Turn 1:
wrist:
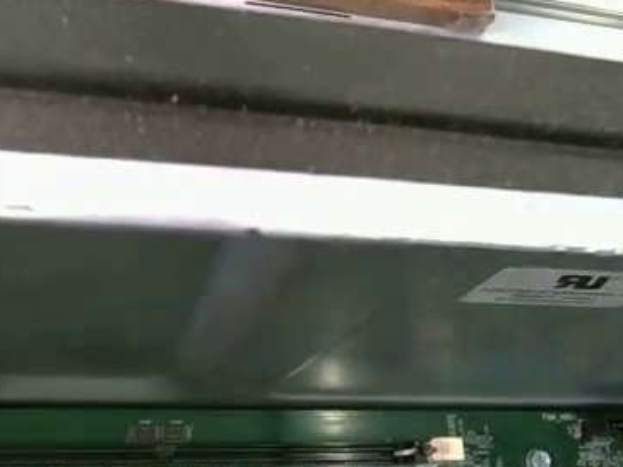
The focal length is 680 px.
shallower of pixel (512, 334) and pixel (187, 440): Pixel (512, 334).
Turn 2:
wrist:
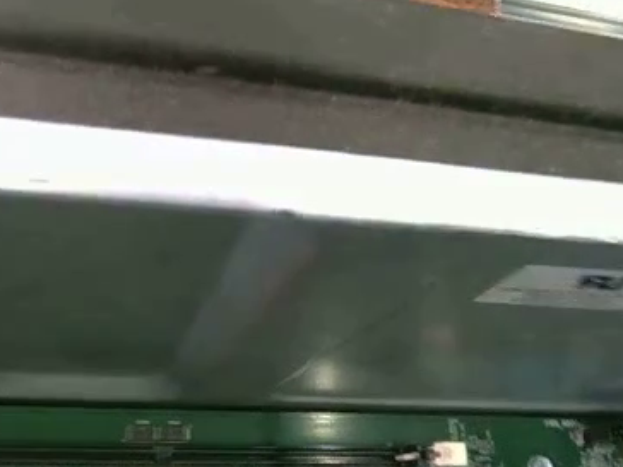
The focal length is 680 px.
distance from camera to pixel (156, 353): 0.140 metres.
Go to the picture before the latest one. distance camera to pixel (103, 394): 0.173 metres.
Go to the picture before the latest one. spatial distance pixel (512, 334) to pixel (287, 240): 0.090 metres.
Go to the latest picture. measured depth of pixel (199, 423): 0.182 metres.
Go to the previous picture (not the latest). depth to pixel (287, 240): 0.052 metres.
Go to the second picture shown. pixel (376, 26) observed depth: 0.053 metres.
